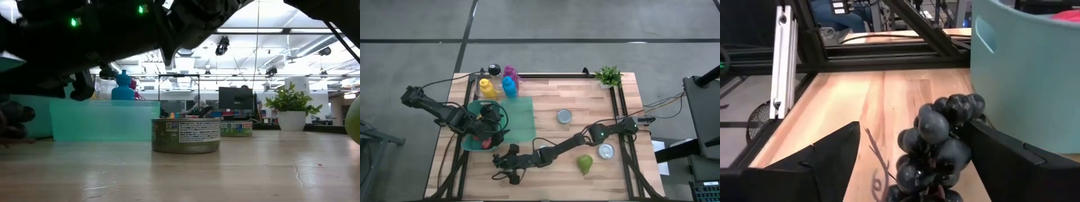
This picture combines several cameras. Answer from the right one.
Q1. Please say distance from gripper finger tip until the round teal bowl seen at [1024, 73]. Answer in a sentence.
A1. It measures 0.092 meters.

